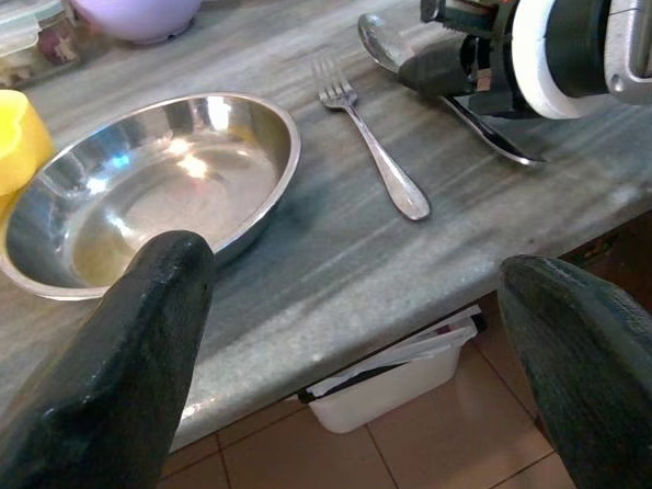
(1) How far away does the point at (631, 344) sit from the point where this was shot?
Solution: 6.4 cm
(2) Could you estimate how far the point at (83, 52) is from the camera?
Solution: 46.9 cm
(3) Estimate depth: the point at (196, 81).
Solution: 37.9 cm
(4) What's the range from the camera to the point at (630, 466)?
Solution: 6.1 cm
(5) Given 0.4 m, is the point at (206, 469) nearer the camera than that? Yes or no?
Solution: No
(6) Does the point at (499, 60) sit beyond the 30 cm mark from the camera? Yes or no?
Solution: No
